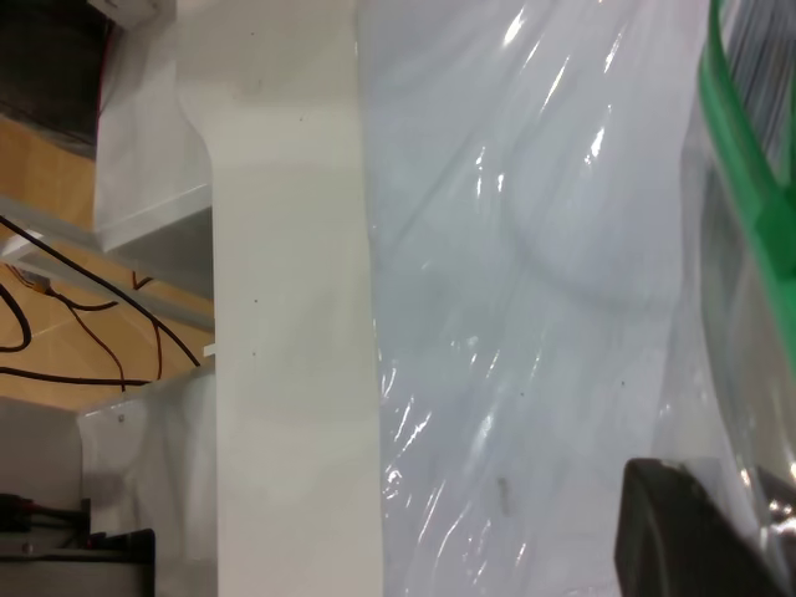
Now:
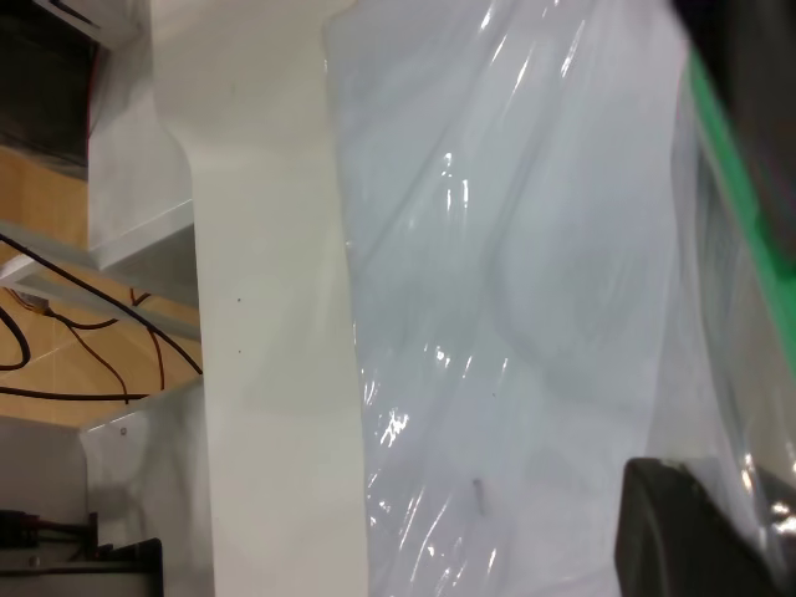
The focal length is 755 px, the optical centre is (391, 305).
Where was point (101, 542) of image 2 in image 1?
[93, 530]
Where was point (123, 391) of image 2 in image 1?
[121, 375]
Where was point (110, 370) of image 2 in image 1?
[107, 351]
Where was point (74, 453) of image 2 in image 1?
[69, 437]
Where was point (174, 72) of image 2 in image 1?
[198, 62]
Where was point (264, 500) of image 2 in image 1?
[272, 508]
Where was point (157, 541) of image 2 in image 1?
[150, 532]
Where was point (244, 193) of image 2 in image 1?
[265, 191]
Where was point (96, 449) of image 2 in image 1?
[92, 434]
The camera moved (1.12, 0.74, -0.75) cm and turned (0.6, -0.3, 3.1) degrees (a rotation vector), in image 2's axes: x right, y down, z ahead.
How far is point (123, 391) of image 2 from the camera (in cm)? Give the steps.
In image 1: (121, 375)
Lens distortion: small
Without the rotation = (121, 375) rotated by (-0.6, 0.3, -3.1) degrees = (130, 397)
Parallax in x = 130 - 123 = 7 px, too small to triangulate
Depth by eye: about 141.9 cm
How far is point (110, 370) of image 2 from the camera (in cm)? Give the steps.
In image 1: (107, 351)
Lens distortion: small
Without the rotation = (107, 351) rotated by (-0.6, 0.3, -3.1) degrees = (114, 374)
Parallax in x = 114 - 110 = 4 px, too small to triangulate
Depth by eye: about 147.3 cm
